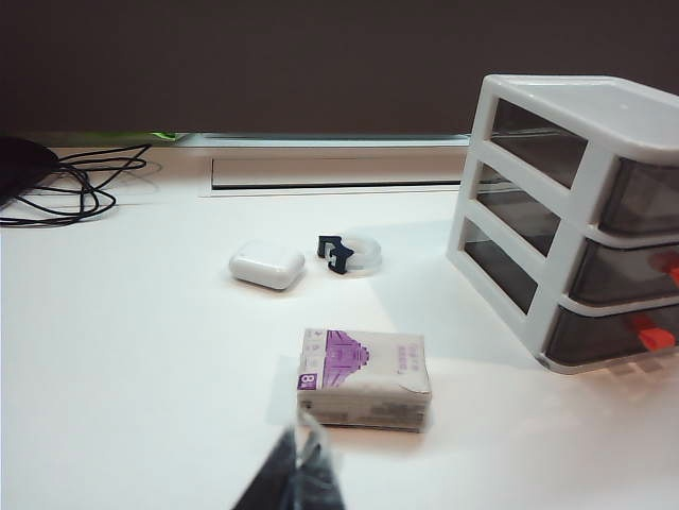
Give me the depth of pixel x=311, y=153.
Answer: 0.652 m
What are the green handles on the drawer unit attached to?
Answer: The handles are red, on the drawer fronts.
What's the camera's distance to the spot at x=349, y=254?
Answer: 0.406 m
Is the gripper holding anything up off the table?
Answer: No, the gripper isn't holding anything up off the table.
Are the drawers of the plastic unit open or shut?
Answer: The drawers look shut.
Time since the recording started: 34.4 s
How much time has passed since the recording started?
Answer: 34.4 seconds have passed since the recording started.
